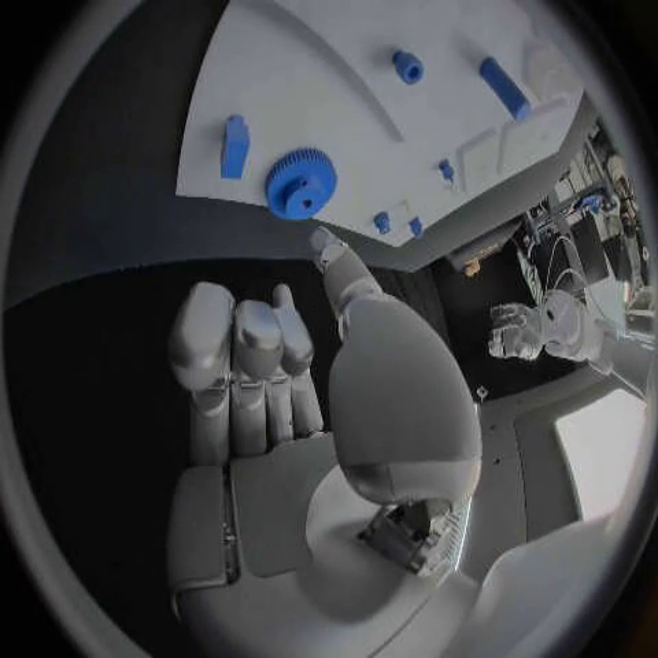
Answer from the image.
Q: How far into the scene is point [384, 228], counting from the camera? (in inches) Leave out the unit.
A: 8.9
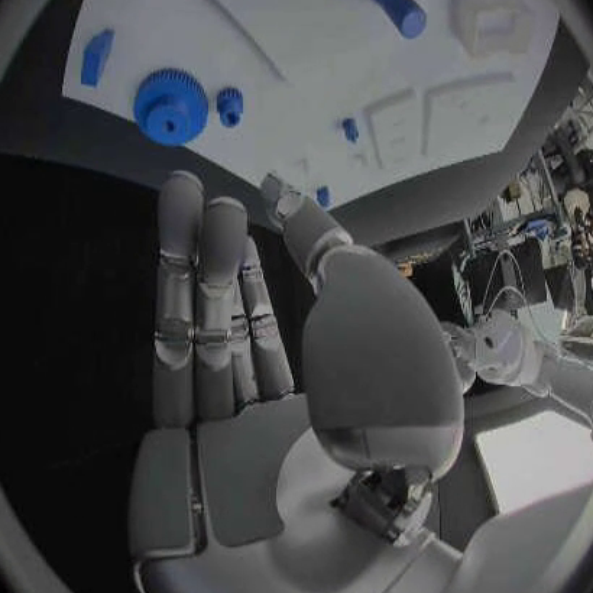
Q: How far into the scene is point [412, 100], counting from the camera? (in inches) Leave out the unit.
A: 5.1
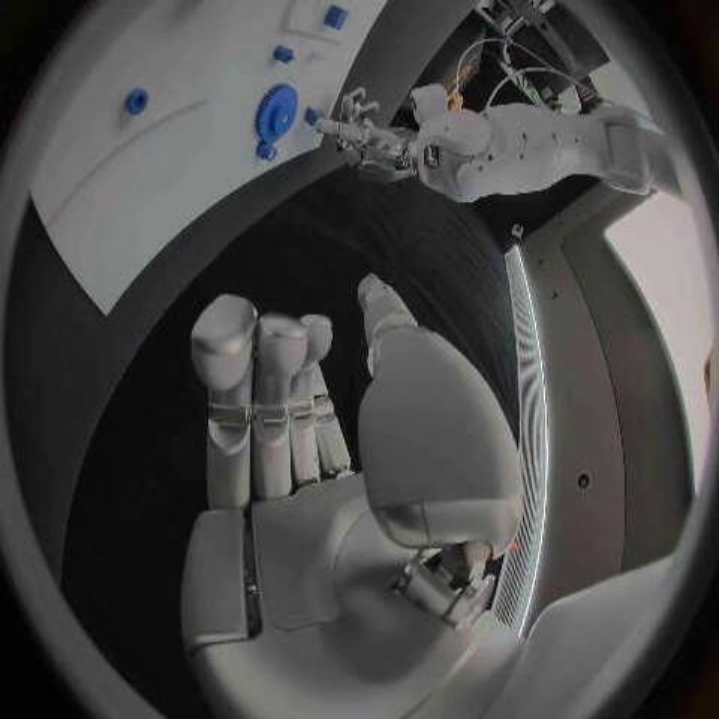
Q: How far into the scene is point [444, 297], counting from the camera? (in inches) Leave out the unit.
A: 40.7
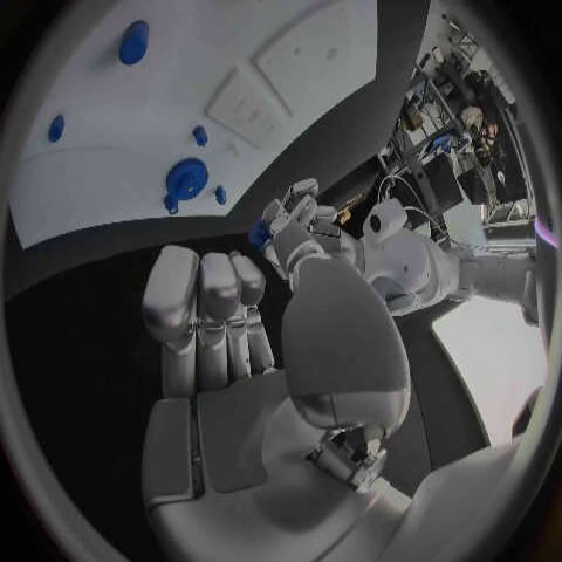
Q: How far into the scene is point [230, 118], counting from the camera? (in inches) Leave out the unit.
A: 5.4
